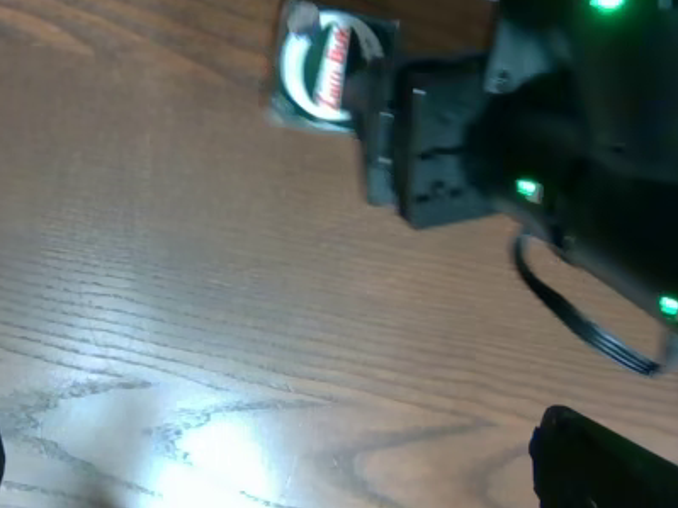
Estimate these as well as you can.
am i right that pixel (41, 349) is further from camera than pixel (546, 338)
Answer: No.
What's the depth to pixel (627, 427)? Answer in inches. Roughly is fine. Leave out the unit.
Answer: 16
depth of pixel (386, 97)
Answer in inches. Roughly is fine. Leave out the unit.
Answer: 9
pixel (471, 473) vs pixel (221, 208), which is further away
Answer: pixel (471, 473)
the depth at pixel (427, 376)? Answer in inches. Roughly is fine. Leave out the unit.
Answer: 14
